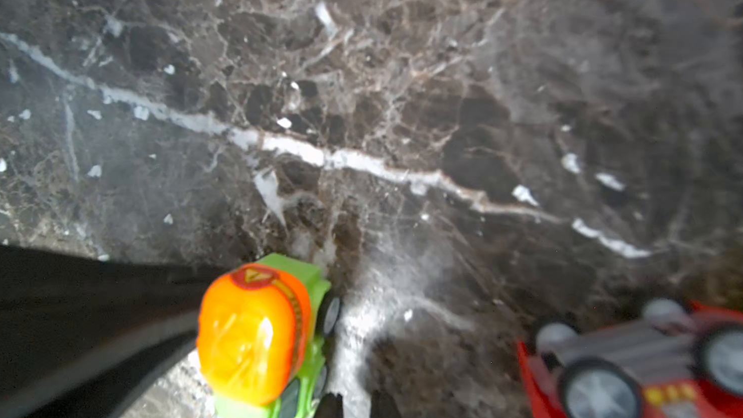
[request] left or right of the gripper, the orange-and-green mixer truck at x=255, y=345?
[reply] left
